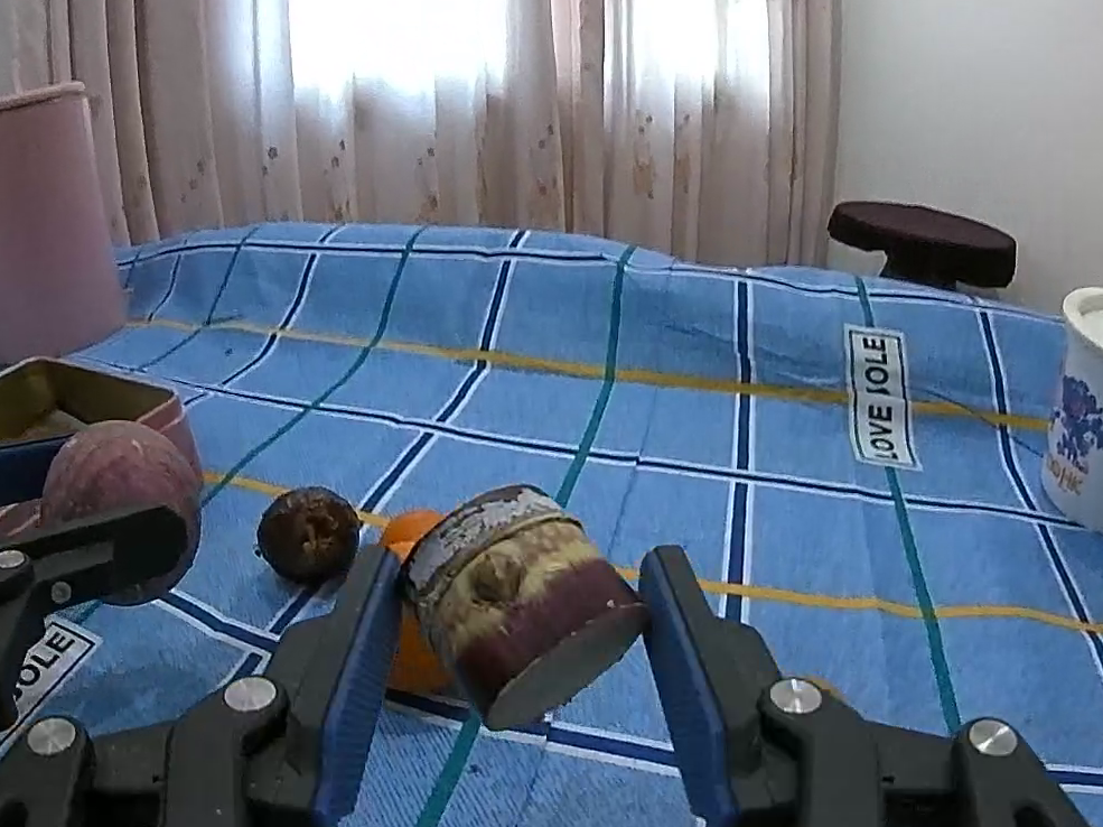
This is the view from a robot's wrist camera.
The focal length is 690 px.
Taking error as where the robot ended minus where it should be, in image x increasing rightward: if it should be at the cut purple-brown root chunk but ended at the round purple fruit located at (123,489), is the error negative or positive?
negative
If the image were mirrored left-to-right, which side would the round purple fruit located at (123,489) be on relative to the cut purple-brown root chunk, right or left?
right
